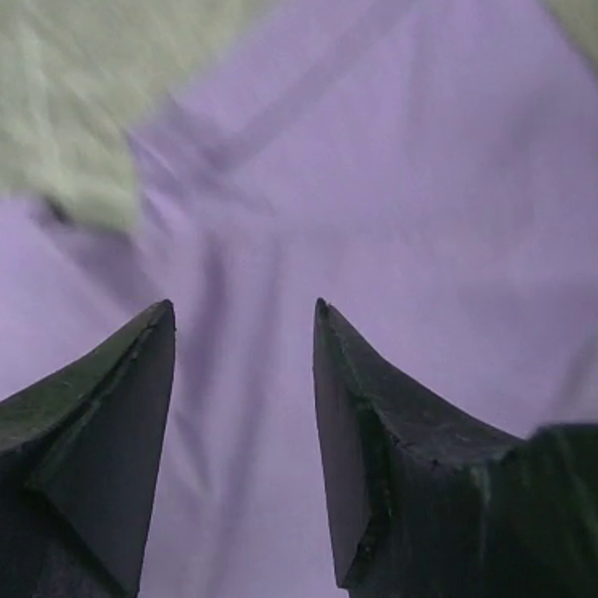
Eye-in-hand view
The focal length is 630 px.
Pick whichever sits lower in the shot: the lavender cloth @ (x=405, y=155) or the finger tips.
the finger tips
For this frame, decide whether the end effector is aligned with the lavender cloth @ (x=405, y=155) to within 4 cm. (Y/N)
N
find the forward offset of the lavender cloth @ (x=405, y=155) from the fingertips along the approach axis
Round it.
~13 cm
